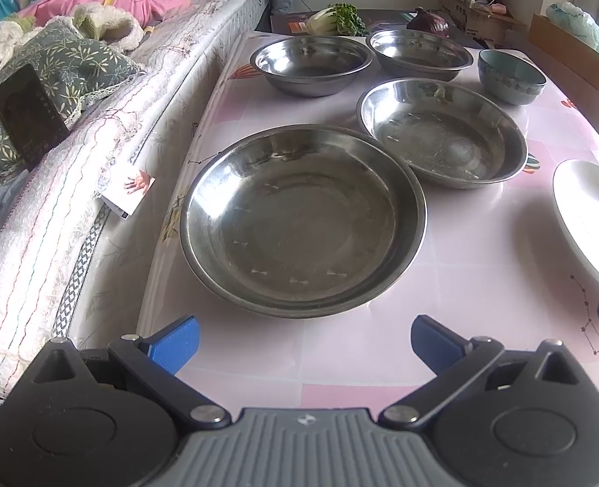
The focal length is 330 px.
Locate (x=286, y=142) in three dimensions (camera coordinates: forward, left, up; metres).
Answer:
(0.320, 0.013, 0.102)

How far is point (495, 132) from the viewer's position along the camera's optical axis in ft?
1.09

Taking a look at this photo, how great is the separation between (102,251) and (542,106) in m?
0.69

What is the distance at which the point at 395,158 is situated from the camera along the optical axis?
0.28 meters

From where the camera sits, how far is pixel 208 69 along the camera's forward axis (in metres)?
0.66

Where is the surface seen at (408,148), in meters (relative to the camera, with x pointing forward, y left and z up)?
(0.341, -0.121, 0.105)

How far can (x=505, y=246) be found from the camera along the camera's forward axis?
0.26 m

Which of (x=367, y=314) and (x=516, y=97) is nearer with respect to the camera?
(x=367, y=314)

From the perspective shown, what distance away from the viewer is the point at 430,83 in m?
0.37

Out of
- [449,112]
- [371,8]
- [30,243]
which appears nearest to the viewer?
[30,243]

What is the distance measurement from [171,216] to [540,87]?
1.738 feet

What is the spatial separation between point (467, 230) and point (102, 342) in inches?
15.41

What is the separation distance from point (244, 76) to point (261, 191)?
0.906ft

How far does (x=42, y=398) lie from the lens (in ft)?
0.17

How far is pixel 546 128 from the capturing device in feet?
1.21

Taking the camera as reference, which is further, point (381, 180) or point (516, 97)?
point (516, 97)

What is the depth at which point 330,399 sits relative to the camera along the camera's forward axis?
20.8cm

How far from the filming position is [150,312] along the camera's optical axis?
260 millimetres

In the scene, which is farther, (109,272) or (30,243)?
(109,272)

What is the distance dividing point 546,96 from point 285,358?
0.61m

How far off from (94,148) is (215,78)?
51.8cm

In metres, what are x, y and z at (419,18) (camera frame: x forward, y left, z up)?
(0.593, -0.276, 0.523)

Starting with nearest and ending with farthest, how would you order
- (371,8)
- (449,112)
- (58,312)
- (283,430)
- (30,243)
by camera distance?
(283,430) → (30,243) → (58,312) → (449,112) → (371,8)
